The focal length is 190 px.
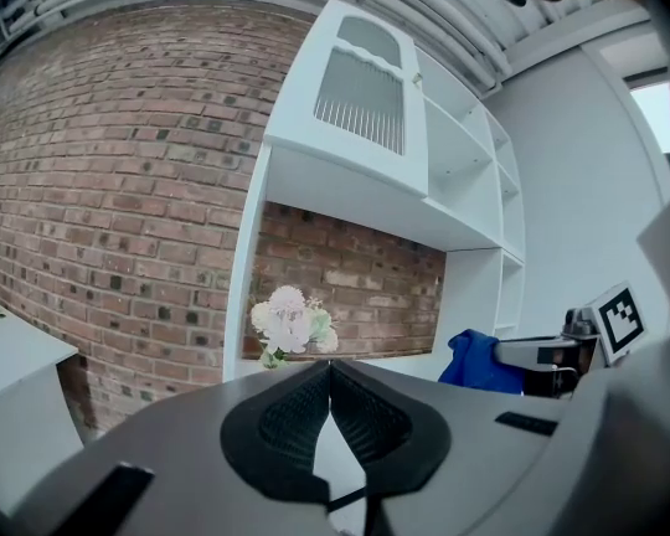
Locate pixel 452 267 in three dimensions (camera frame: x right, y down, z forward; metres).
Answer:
(0.456, -0.002, 0.670)

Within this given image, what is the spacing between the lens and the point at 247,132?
0.48 m

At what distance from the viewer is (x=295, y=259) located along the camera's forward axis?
1.822 feet

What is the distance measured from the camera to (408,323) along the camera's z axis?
2.423 ft

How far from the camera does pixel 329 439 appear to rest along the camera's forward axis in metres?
0.31

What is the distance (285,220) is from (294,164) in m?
0.28

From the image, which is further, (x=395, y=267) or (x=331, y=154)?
(x=395, y=267)

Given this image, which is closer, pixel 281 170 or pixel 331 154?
pixel 331 154

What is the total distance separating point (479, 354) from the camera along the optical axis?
0.630 ft

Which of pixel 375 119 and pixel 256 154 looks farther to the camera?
pixel 256 154

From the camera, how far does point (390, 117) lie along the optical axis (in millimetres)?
305

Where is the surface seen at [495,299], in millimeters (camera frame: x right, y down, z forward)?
(512, 102, 496)

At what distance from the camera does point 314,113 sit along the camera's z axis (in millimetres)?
245

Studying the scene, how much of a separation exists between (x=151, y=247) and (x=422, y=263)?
0.95 metres

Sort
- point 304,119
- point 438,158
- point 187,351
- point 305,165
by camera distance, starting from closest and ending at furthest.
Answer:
point 304,119 < point 305,165 < point 187,351 < point 438,158

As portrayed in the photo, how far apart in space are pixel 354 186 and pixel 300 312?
24.6cm

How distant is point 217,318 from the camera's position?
0.47 m

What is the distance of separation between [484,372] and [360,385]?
0.20 meters

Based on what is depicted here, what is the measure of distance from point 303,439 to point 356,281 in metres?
0.57

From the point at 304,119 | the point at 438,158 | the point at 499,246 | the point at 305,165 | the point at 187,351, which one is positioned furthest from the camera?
the point at 438,158

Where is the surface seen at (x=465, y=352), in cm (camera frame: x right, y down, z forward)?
(16.9, 11.0, 20.5)

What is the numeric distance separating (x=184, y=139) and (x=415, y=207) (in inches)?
26.93

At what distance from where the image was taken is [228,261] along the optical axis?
47.9cm
